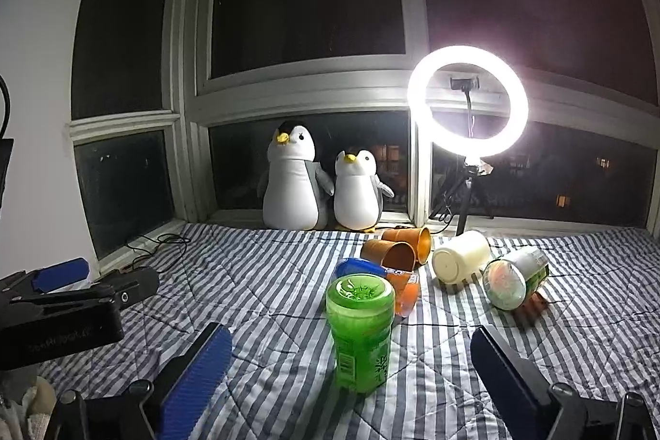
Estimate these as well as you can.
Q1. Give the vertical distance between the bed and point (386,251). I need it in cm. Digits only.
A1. 6.1

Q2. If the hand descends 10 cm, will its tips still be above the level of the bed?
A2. yes

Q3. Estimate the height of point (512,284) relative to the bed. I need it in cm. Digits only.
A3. 4.9

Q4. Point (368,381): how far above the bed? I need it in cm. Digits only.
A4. 1.6

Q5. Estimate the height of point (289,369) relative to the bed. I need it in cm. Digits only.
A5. 0.0

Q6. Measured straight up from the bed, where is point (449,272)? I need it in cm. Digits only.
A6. 2.4

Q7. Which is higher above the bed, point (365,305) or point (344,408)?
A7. point (365,305)

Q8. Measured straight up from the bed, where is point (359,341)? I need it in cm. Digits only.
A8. 7.7

